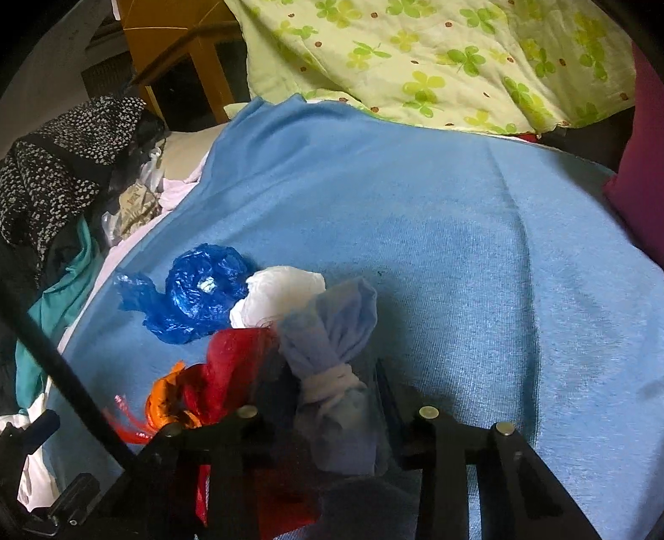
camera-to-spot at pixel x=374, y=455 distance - 8 cm.
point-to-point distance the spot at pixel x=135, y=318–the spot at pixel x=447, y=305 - 29 cm.
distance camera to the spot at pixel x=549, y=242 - 16 cm.
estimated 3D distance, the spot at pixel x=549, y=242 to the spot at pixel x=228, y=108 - 78 cm.
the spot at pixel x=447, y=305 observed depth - 15 cm.
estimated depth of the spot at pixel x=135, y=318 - 22 cm.
